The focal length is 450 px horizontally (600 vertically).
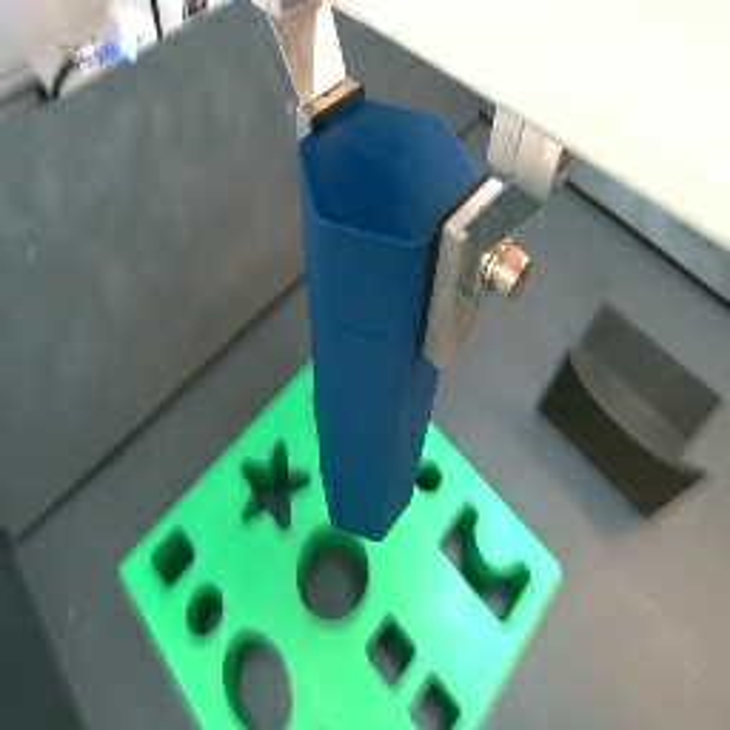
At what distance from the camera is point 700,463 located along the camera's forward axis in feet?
1.35

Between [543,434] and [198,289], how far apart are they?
346mm

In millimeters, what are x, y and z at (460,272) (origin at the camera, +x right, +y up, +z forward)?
(27, 19, 117)

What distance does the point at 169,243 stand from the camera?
15.60 inches

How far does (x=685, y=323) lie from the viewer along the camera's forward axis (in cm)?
47.8

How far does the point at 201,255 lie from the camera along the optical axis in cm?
41.9

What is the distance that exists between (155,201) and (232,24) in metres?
0.13

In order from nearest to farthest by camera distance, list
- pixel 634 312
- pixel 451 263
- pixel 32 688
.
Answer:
pixel 451 263
pixel 32 688
pixel 634 312

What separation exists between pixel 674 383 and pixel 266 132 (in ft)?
1.39

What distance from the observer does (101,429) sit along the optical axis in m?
0.40

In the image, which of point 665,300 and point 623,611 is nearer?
point 623,611

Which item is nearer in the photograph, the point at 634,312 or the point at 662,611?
the point at 662,611

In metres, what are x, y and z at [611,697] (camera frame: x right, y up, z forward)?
(0.194, -0.187, 0.335)

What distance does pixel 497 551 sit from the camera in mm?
320

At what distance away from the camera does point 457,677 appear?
28.9cm

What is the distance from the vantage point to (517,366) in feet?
1.49

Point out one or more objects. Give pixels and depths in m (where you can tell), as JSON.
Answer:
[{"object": "tall blue hexagon prism", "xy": [372, 343]}, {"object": "green board", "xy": [223, 523], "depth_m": 0.327}]

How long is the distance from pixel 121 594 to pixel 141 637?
0.108ft
